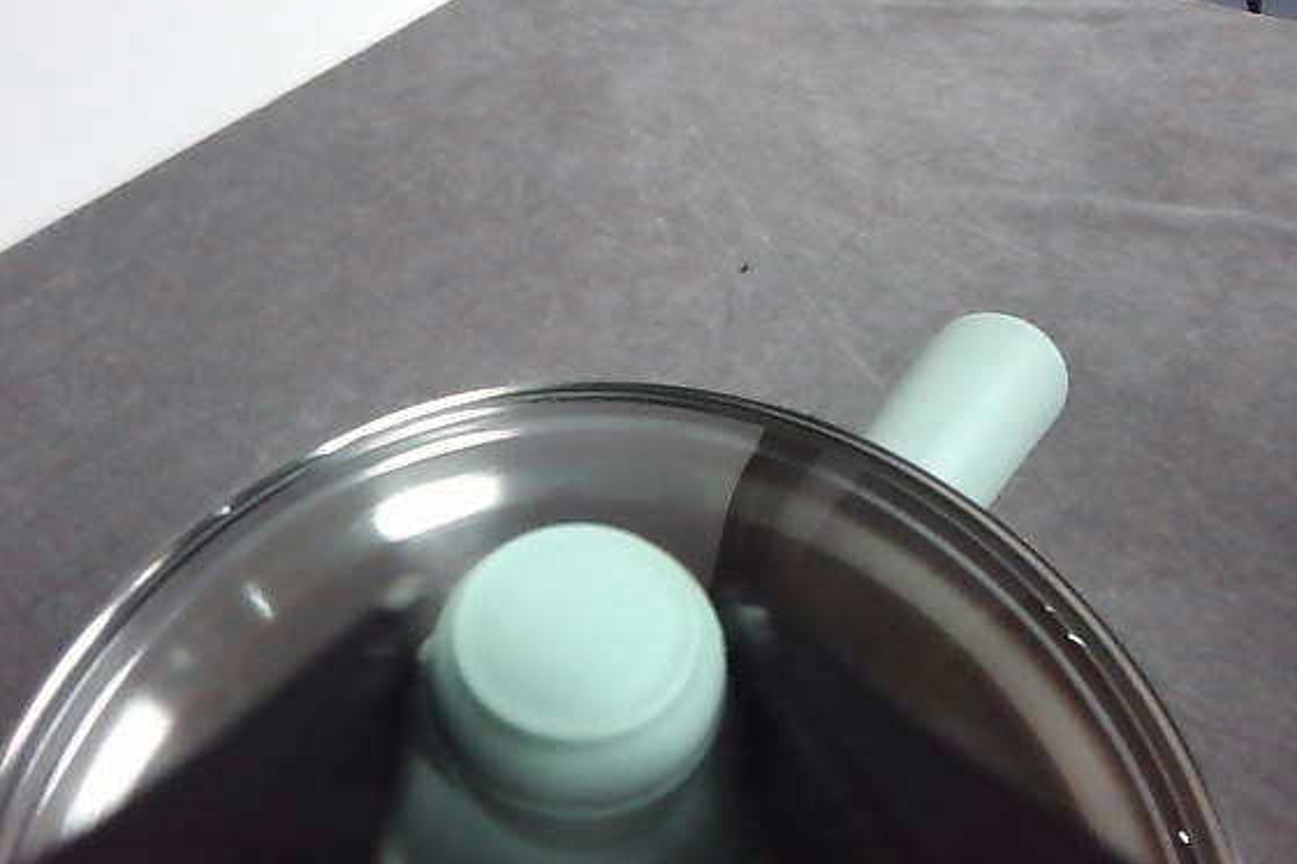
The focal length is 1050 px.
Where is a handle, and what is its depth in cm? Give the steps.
Location: (973, 401)
Opposite edges: (918, 357), (1036, 445)
Size in the image = √((1036 - 918)² + (445 - 357)²) = 147 px
Physical size ≈ 3.1 cm
Depth = focal length · physical size / size in the image = 1050 · 3.1 / 147 = 22.1 cm
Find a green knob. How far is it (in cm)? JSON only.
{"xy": [584, 656], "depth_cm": 10.4}
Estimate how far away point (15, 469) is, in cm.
37.8
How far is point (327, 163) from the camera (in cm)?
52.0
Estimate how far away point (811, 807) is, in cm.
8.8
